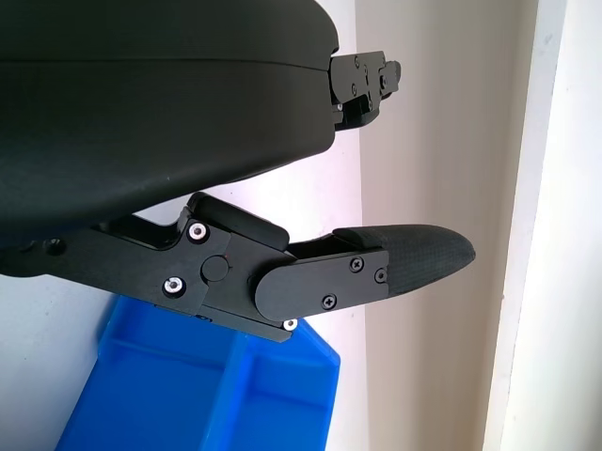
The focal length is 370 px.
Estimate depth: the point at (x=238, y=412). Give it in inches. Reply in plain English.
The point at (x=238, y=412) sits about 10.1 in away.
distance camera the point at (x=292, y=410)
Give it in inches. Reply in plain English.
Its depth is about 9.8 in.
How far is the point at (x=246, y=389) located from the point at (x=238, y=412)? Give it in inches. Reply in plain English.
The distance is about 0.6 in.
How far from the camera would you say the point at (x=246, y=389) is? Give it in inches. Reply in plain English.
It's 10.4 in away.
Depth reading at the point at (x=316, y=380)? Give it in inches. Reply in plain English.
The depth is 10.0 in.
how far apart the point at (x=316, y=380) and the point at (x=334, y=381)
Give it in inches. Reply in plain English.
Around 0.5 in.
